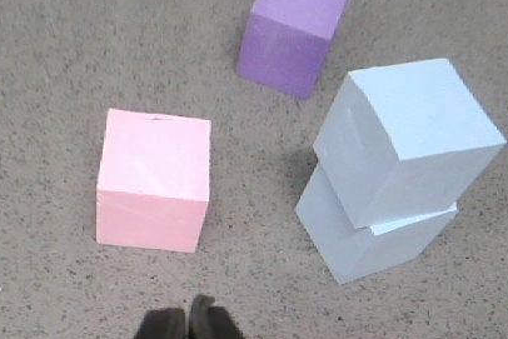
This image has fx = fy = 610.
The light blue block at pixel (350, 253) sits 36 cm from the camera.
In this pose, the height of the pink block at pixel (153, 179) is 6 cm.
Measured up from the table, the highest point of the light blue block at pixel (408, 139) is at 12 cm.
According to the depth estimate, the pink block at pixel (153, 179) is 34 cm from the camera.
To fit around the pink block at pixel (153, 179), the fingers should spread 6 cm.
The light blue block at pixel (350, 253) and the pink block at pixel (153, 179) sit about 13 cm from each other.
